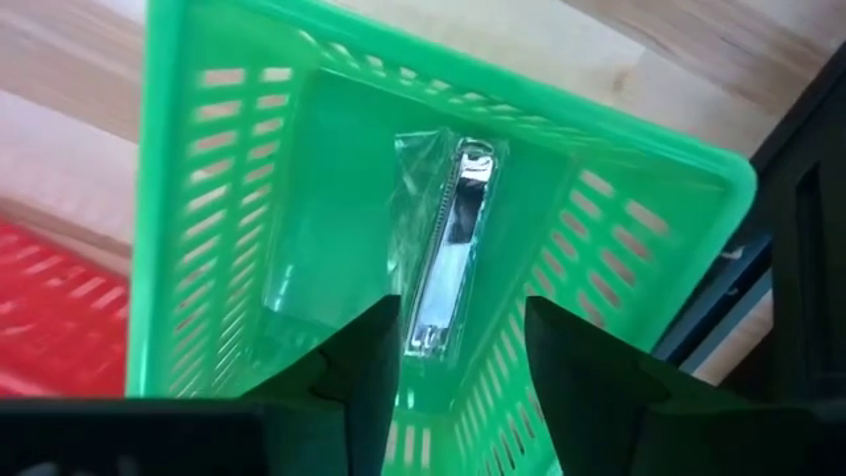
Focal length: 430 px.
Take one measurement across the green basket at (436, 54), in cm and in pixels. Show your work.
Physical size ≈ 10.8 cm
Edges: (139, 171), (660, 334)
Apparent size = √((660 - 139)² + (334 - 171)²) = 546 px
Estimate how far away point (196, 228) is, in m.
0.10
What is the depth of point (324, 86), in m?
0.12
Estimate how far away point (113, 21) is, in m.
0.12
